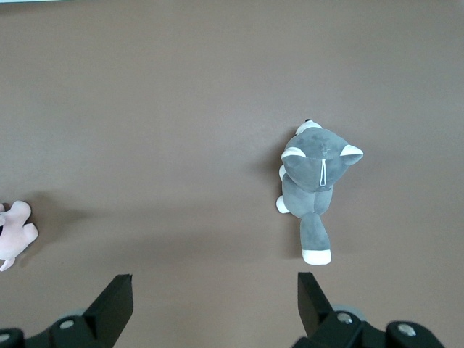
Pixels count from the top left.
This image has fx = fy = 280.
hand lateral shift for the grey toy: 152 millimeters right
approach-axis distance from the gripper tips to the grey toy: 313 millimeters
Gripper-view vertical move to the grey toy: up
